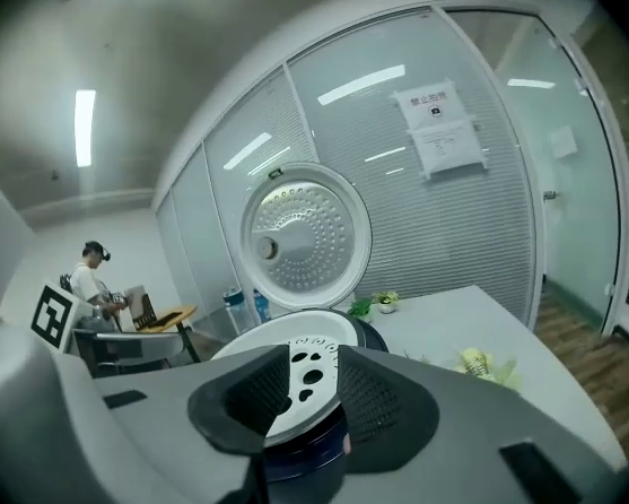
Question: Does the spot at pixel column 384, row 153 appear closer to the camera than the tray seen at column 304, row 364 in this picture? Return a boolean.
Answer: false

Question: i need the depth for the spot at pixel column 373, row 111
Answer: about 0.759m

Question: Which one is closer to the lens, the spot at pixel column 180, row 171 or the spot at pixel column 252, row 173, in this image?
Answer: the spot at pixel column 252, row 173

Question: I want to know how far the tray seen at column 304, row 364 is from the spot at pixel column 182, row 287.
Answer: about 3.233m

